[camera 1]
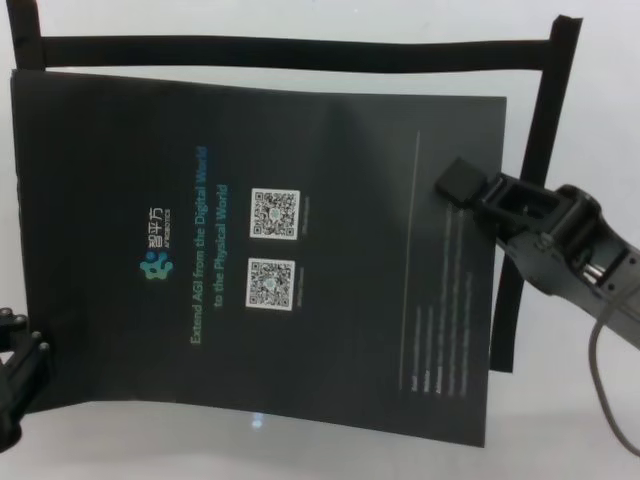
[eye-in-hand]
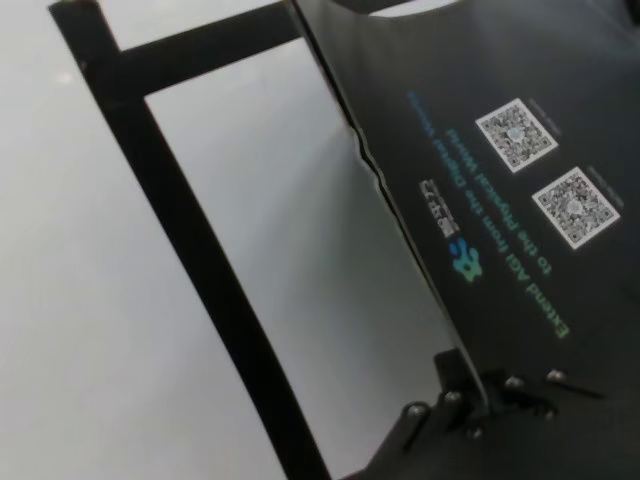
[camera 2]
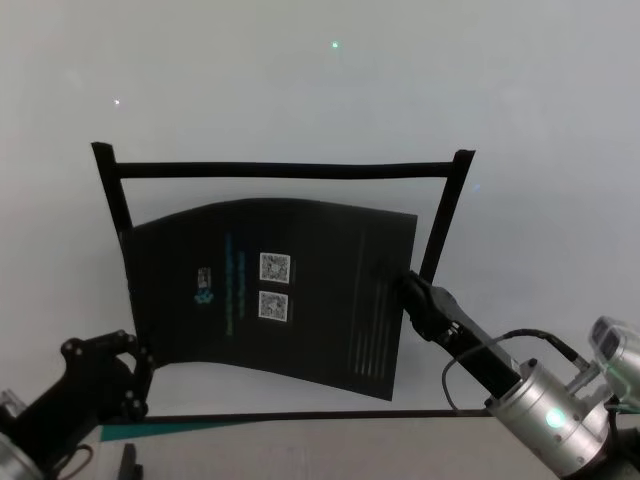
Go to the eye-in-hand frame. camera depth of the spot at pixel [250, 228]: 222 millimetres.
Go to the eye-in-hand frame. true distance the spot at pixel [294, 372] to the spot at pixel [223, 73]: 115 millimetres.
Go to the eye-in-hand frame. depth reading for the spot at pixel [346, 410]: 224 millimetres.
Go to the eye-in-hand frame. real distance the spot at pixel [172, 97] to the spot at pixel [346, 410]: 131 millimetres.
